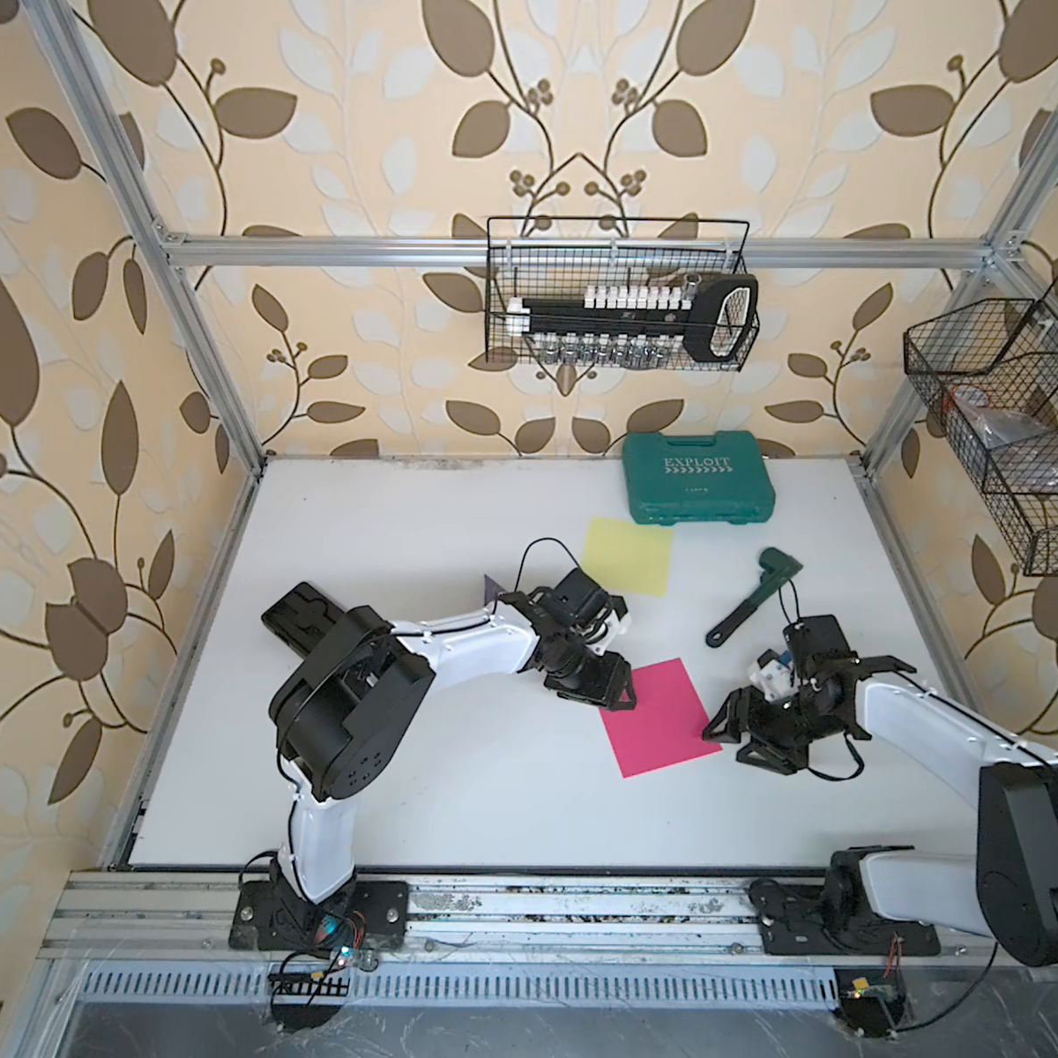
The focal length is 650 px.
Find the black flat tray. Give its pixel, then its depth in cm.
(309, 613), 101.4 cm
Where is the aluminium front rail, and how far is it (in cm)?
(595, 914), 75.9 cm
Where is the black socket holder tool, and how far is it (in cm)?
(716, 315), 85.4 cm
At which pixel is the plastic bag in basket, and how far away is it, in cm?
(1022, 452), 71.1 cm
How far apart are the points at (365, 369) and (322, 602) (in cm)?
40.5
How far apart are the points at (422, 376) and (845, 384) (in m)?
0.735
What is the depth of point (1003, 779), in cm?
44.2
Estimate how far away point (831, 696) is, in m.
0.656
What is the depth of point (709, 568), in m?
1.071
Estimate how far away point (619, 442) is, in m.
1.234
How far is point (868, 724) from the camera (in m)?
0.622
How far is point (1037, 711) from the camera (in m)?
0.866
